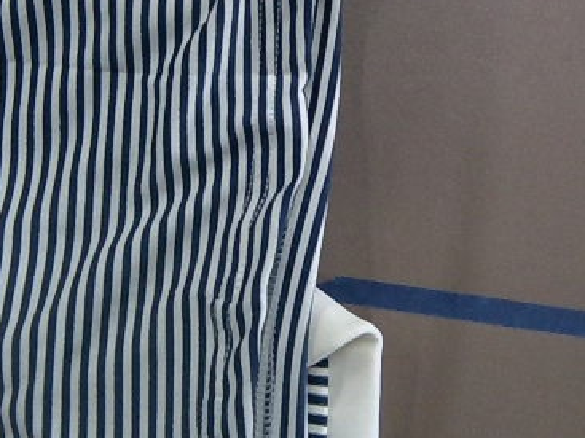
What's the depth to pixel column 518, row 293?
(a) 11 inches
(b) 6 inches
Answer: a
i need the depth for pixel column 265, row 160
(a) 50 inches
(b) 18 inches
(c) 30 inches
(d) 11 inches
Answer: d
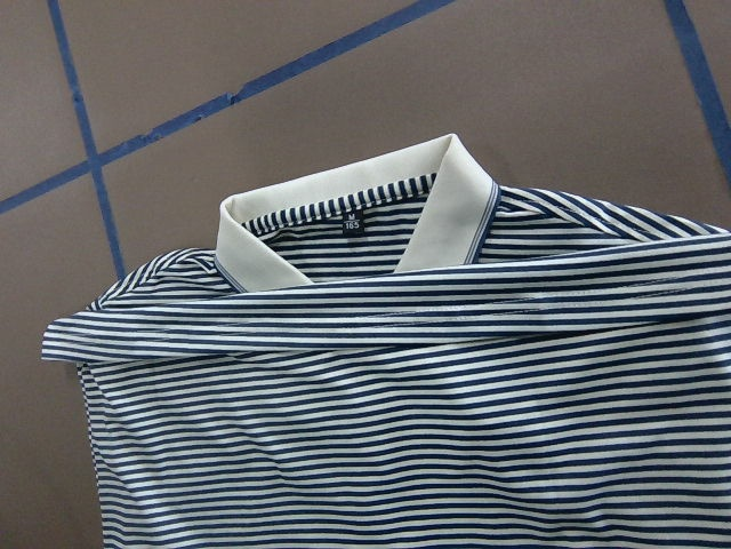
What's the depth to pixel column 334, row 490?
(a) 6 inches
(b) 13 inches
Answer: b
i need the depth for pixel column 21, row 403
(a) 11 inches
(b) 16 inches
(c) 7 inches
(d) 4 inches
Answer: b
